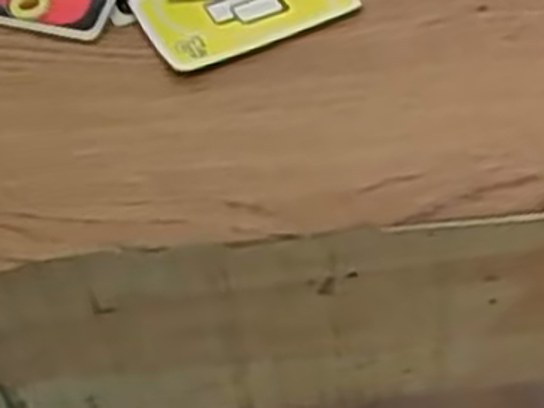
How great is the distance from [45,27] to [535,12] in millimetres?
205

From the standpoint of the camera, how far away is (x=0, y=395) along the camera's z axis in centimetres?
47.9

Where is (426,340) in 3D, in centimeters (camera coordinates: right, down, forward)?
(6.7, 5.9, 47.6)

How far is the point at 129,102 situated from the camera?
444 millimetres

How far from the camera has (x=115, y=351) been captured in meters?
0.464

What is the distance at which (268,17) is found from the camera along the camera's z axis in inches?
18.69

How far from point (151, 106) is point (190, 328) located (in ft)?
0.300

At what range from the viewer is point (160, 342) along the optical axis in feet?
1.518

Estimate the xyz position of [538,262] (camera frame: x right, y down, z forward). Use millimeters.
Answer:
(108, 24, 445)

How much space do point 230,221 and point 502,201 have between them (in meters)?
0.098

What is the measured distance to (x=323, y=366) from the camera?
19.03 inches

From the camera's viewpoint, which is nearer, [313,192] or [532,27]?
[313,192]

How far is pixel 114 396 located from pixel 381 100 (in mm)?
175

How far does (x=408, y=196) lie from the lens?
400mm

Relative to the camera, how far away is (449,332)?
0.472 m

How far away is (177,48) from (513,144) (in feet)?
0.471

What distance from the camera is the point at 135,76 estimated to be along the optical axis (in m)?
0.453

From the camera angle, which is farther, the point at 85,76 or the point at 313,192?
the point at 85,76

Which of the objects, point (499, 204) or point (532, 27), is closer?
point (499, 204)

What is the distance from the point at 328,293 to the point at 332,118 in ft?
0.231

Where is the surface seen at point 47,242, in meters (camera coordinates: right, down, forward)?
(-0.079, 0.014, 0.398)
